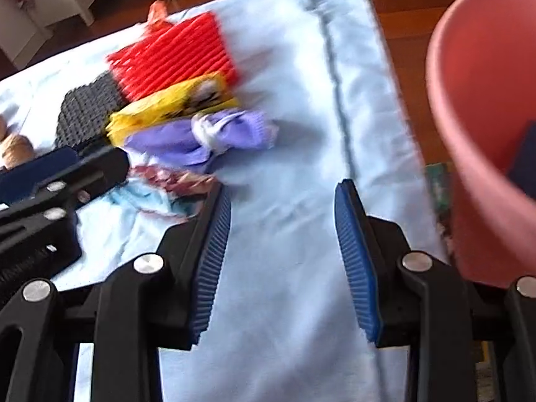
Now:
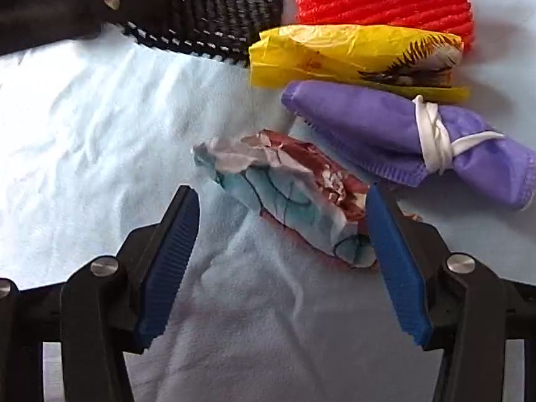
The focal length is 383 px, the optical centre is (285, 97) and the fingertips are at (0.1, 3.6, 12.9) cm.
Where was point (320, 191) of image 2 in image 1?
[152, 183]
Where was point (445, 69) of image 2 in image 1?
[214, 94]
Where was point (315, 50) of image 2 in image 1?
[136, 114]
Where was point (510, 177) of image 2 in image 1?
[251, 132]
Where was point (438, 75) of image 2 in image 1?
[213, 99]
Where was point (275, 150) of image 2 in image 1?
[131, 173]
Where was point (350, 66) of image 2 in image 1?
[157, 115]
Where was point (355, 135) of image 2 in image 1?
[164, 148]
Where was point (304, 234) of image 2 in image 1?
[158, 210]
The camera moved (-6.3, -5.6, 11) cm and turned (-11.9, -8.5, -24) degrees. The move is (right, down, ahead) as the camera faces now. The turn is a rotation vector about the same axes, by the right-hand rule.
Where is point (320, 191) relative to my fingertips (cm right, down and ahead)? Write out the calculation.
In image 1: (152, 183)
Lens distortion: small
Corrected for the turn = (152, 183) rotated by (11.9, 8.5, 24) degrees = (207, 56)
Disparity in y = 56 - 191 = -135 px
Pixels from centre = 56 - 97 = -41 px
Depth = (focal length * move down - pixels from centre * move ahead) / disparity = (383 * (-5.6) - (-41) * 11) / (-135) = (-2144.8 - (-451)) / (-135) = -1693.8 / (-135) = 12.5 cm
Right of the camera = (x - centre x) * depth / focal length = (320 - 285) * 12.5 / 383 = 1.1 cm
Down from the camera = (y - centre y) * depth / focal length = (191 - 97) * 12.5 / 383 = 3.1 cm
Offset = (right, down, depth) - fingertips = (1.1, 3.1, 12.5) - (0.1, 3.6, 12.9) = (1.0, -0.5, -0.4) cm
Would closing now pinch that exact spot? yes
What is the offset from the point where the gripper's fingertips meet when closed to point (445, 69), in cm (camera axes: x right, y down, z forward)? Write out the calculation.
In image 1: (214, 94)
Lens distortion: too large to triangulate
Depth by eye: about 15.1 cm
Right of the camera: about 6.8 cm
Down from the camera: about -1.2 cm
Offset = (right, down, depth) - fingertips = (6.8, -1.2, 15.1) - (0.1, 3.6, 12.9) = (6.7, -4.8, 2.2) cm
Would closing now pinch that exact spot? no
